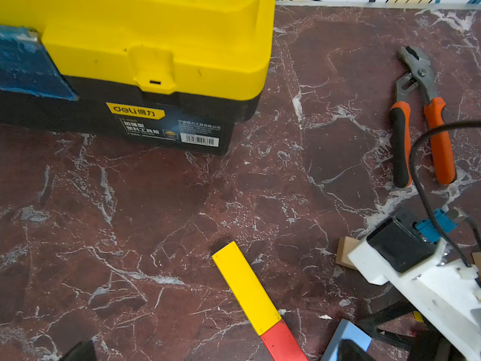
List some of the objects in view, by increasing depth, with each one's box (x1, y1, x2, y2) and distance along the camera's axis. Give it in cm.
1. yellow block: [212, 241, 281, 335]; 26.1 cm
2. orange handled pliers: [390, 46, 456, 188]; 33.7 cm

